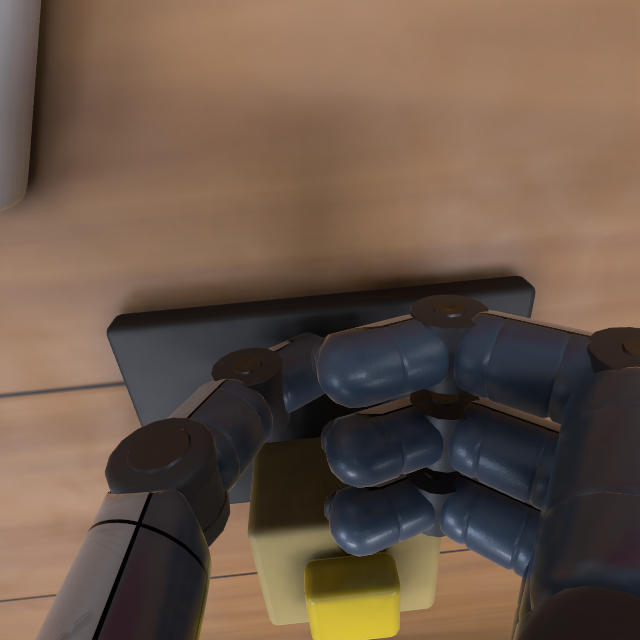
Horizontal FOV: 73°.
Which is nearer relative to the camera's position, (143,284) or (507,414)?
(507,414)

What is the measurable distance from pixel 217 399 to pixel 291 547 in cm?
5.0

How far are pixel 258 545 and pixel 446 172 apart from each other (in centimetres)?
12.0

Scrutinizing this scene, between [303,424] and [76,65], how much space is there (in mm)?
128

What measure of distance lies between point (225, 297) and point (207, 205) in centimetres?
3.1

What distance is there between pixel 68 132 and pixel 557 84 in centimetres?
13.6

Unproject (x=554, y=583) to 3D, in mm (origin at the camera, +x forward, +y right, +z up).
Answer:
(44, 24, -27)

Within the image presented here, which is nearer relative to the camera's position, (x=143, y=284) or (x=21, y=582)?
(x=143, y=284)

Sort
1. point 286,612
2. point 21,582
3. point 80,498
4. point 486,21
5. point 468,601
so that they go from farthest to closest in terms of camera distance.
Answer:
point 468,601, point 21,582, point 80,498, point 286,612, point 486,21

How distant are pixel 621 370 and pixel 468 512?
2.10 inches

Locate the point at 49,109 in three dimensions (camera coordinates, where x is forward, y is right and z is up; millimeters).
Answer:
(114, -72, 56)

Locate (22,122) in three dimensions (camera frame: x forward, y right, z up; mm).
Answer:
(107, -74, 49)

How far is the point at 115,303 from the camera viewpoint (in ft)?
0.470

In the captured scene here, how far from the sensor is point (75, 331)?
0.484 ft

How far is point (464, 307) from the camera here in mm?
89

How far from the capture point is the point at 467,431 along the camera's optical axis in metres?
0.093

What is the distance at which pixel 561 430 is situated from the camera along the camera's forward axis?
0.067 metres

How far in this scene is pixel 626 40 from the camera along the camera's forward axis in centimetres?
11.5

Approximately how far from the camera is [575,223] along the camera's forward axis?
14.0 cm

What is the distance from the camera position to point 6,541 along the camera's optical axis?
0.199m

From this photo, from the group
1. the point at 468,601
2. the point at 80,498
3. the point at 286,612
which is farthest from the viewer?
the point at 468,601

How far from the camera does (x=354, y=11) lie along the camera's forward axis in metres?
0.108
